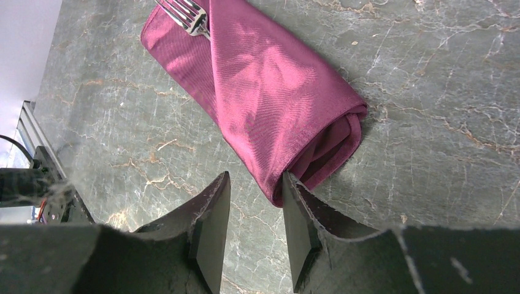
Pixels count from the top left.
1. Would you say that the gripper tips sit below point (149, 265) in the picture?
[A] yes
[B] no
B
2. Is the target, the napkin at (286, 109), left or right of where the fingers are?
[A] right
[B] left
A
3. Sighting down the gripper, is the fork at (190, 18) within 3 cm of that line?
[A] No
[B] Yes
A
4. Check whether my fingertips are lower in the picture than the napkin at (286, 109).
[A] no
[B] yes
B
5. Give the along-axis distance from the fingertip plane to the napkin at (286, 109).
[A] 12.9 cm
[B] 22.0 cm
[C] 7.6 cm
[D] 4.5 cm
D
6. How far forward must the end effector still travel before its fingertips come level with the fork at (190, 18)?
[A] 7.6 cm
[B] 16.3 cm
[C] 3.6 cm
B
